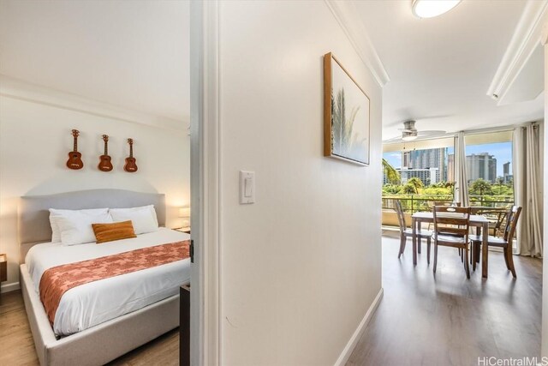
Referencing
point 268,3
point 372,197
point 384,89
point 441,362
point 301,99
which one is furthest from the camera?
point 384,89

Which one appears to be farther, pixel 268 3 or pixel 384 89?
pixel 384 89

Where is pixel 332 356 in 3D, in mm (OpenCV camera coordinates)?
(368, 1084, 1512)

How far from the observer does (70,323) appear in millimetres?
1510

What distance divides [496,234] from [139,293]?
4955 millimetres

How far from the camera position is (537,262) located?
3.77 m

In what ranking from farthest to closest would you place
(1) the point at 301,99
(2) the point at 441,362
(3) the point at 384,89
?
(3) the point at 384,89
(2) the point at 441,362
(1) the point at 301,99

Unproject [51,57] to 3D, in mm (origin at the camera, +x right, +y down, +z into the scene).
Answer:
(-2003, -1135, 2174)

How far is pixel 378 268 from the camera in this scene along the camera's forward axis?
252cm

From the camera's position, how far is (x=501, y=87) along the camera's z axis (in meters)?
2.66

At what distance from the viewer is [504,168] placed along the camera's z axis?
184 inches

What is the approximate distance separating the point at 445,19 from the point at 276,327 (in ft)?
7.32

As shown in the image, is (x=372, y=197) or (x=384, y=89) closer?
(x=372, y=197)

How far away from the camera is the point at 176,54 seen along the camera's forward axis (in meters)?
2.14

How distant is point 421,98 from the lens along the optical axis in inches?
124

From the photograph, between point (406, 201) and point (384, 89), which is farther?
point (406, 201)

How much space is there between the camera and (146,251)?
2.48m

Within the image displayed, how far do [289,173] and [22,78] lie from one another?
3383 millimetres

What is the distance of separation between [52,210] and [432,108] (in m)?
5.26

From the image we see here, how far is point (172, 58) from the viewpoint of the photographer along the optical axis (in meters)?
2.21

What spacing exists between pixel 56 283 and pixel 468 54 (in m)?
3.78

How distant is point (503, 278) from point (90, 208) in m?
5.49

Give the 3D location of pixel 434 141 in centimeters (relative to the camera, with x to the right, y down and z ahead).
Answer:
(373, -97, 560)
